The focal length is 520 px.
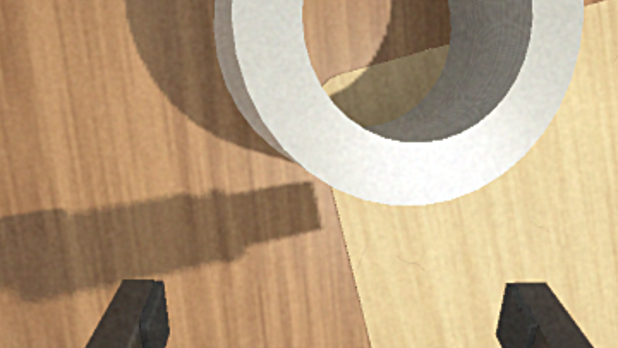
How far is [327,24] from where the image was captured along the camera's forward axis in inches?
7.61

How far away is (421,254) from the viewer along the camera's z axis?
223mm

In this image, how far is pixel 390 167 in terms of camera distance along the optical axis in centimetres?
15.8

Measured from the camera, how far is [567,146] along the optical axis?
0.23 metres

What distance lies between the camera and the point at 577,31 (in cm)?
16.7

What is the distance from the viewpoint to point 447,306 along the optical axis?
23.2cm

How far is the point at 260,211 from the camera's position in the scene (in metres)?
0.20

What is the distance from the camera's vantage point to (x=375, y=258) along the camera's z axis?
21.7 cm

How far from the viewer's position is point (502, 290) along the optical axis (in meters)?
0.24
